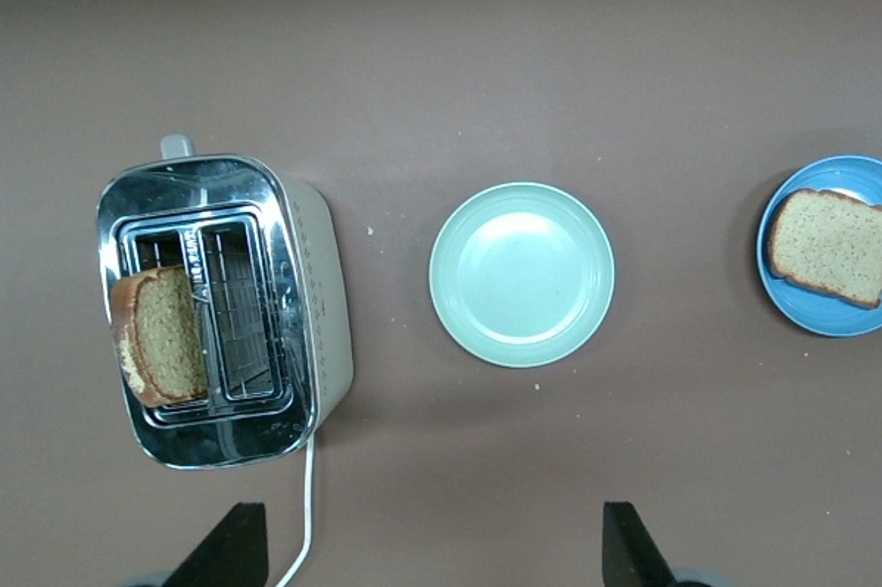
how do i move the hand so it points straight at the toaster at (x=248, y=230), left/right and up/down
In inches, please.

Aligning the claw with the toaster in the end effector's frame takes 6.5 in left and 3.6 in up.

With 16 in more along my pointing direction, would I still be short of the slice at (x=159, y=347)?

No

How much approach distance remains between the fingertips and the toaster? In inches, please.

The approach-axis offset between the TCP and the toaster is 11.2 in.

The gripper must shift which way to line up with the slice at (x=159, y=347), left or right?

The slice at (x=159, y=347) lies to the gripper's left.

